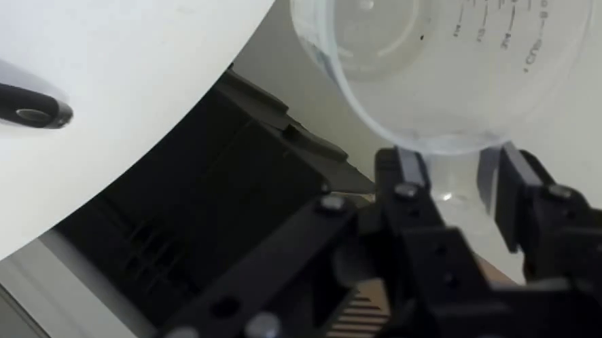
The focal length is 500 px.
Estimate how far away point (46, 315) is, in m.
0.950
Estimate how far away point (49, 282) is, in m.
0.955
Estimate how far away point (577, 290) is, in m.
0.096
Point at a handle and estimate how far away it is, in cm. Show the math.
Pixel: (22, 106)
Edges: (2, 118), (11, 85)
Apparent size = √((11 - 2)² + (118 - 85)²) = 34 px
Physical size ≈ 2.5 cm
Depth = focal length × physical size / apparent size = 500 × 2.5 / 34 = 36.8 cm
